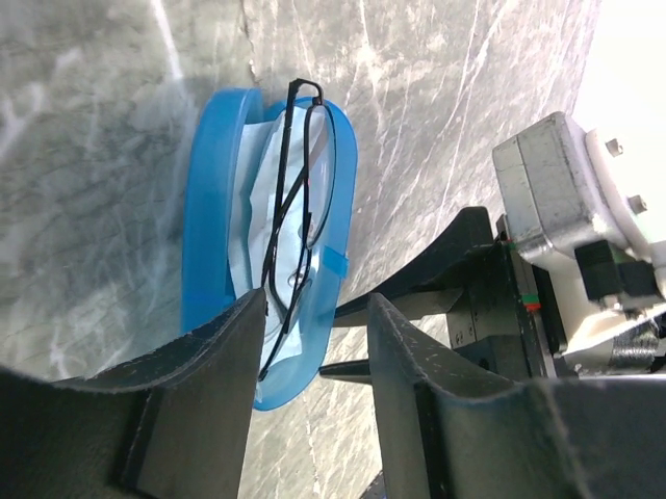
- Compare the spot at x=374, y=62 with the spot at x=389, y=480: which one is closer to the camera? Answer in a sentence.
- Between the spot at x=374, y=62 and the spot at x=389, y=480, the one more in the foreground is the spot at x=389, y=480.
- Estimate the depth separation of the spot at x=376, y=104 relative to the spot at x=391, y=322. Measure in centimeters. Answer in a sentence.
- The depth of the spot at x=376, y=104 exceeds that of the spot at x=391, y=322 by 13.1 centimeters.
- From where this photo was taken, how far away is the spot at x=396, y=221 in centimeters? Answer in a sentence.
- The spot at x=396, y=221 lies at roughly 30.8 centimeters from the camera.
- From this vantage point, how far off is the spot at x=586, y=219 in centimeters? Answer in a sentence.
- The camera sees the spot at x=586, y=219 at a depth of 10.5 centimeters.
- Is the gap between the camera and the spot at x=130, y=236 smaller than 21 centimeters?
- Yes
